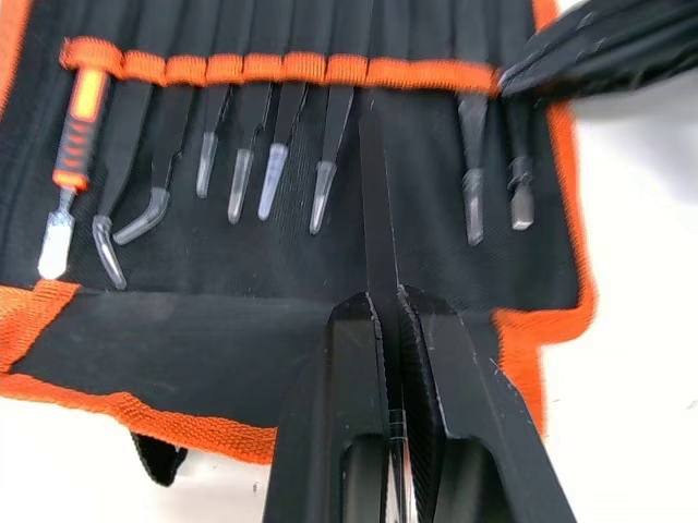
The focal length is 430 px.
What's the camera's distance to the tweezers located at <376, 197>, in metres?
0.11 m

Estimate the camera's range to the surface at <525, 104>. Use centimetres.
15 cm

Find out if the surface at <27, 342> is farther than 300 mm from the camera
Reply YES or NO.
NO

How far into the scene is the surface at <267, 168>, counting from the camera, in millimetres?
144 mm

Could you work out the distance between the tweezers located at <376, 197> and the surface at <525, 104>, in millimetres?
79 mm

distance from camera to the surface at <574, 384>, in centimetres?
12 cm

